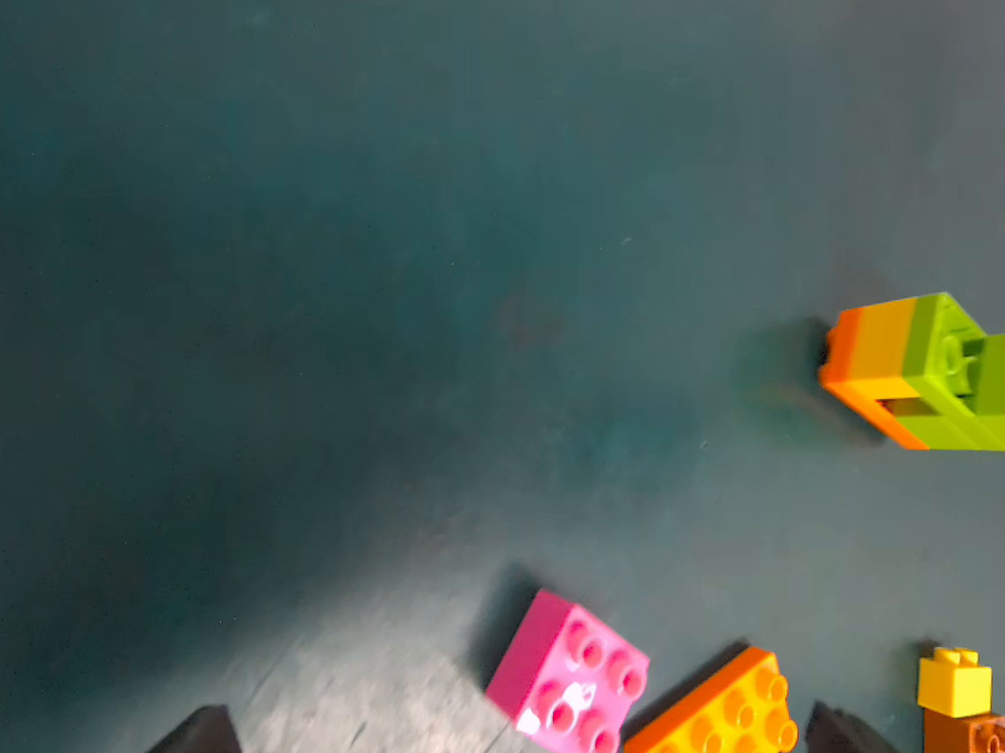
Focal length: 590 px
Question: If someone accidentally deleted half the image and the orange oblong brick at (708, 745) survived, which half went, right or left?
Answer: left

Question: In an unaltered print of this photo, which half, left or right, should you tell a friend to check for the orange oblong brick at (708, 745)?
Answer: right

